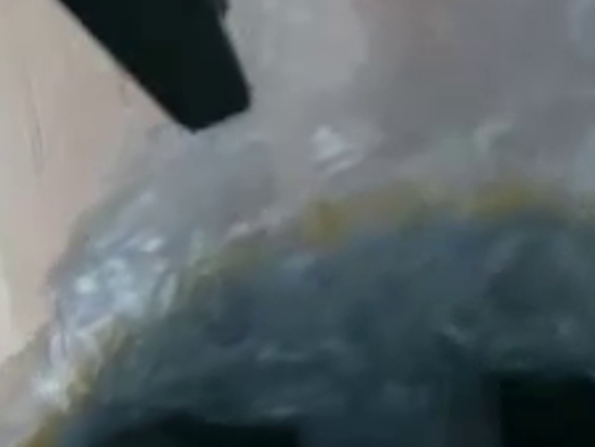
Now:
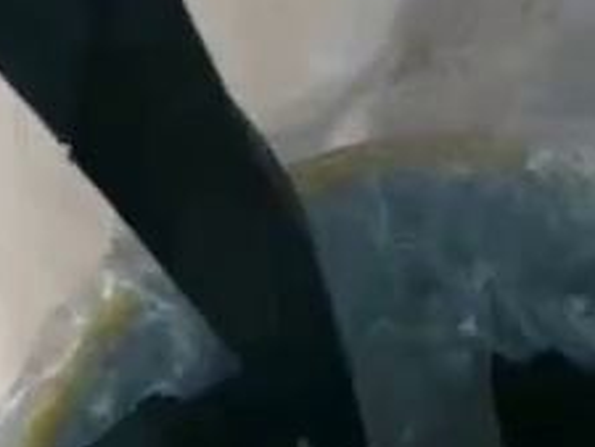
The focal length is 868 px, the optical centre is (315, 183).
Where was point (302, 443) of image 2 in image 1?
moved
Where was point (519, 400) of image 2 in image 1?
on the gripper
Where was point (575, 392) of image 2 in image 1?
on the gripper
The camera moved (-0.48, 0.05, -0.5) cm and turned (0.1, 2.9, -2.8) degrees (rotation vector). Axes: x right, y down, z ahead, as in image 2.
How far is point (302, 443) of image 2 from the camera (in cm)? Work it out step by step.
Match in image 1: it moved, so can't triangulate
Depth ≈ 9.9 cm
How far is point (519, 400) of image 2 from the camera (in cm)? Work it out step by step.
Match in image 1: it moves with the camera, so can't triangulate
Depth ≈ 9.3 cm
